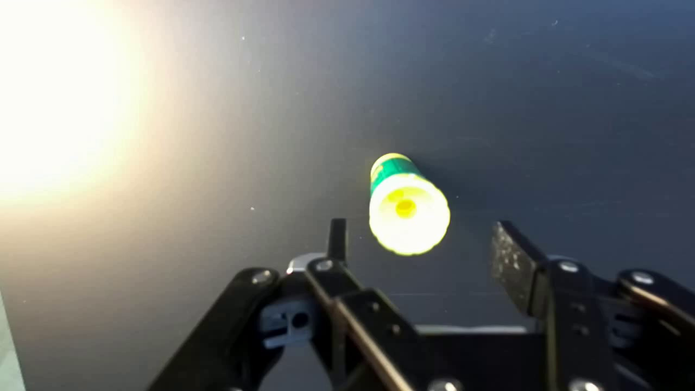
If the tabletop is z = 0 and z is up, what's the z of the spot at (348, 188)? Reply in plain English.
Its height is 0 mm.
